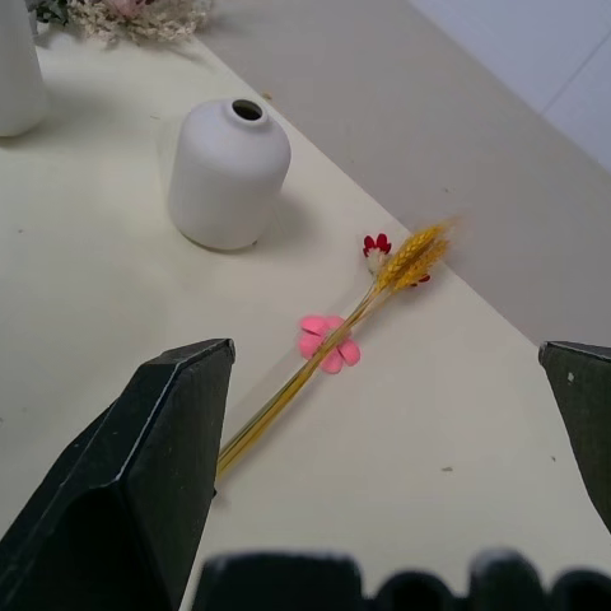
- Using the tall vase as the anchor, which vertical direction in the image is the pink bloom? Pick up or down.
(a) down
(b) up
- a
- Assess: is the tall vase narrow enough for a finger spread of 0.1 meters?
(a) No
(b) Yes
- b
